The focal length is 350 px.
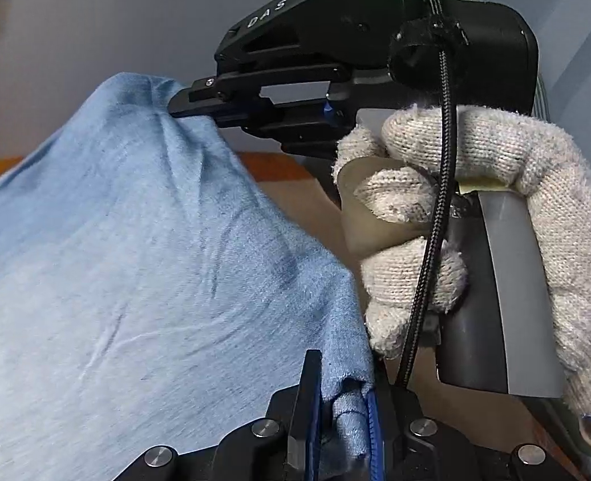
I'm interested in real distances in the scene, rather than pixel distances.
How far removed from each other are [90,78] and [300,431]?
0.38 meters

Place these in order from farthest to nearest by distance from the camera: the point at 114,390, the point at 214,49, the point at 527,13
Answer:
the point at 527,13 → the point at 214,49 → the point at 114,390

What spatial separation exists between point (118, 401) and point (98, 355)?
2.1 cm

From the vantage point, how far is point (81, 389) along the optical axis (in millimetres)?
109

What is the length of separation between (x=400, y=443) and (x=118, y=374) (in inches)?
4.05

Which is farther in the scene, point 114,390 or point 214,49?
point 214,49

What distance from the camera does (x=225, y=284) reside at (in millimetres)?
131

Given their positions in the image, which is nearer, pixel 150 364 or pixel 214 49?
pixel 150 364

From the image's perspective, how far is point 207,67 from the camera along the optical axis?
0.37 m

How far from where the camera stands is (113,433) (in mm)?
100

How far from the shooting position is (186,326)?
0.12 m

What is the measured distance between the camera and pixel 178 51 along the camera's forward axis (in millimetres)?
335

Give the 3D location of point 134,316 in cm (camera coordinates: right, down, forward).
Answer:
(-6.5, 2.8, 12.7)

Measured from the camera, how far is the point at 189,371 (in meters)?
0.11

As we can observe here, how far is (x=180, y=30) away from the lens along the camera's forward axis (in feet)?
1.04

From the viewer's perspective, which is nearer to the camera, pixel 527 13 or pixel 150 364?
pixel 150 364

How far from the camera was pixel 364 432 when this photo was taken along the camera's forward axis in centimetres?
7.9

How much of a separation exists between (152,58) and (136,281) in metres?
0.30

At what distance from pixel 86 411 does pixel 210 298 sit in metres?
0.07

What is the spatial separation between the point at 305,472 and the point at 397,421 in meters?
0.03

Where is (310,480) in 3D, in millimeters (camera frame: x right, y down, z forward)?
(1, 47, 58)

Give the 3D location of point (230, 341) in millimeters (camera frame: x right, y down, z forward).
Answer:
(-24, 35, 120)

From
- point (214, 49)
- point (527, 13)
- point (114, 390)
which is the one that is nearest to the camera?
point (114, 390)
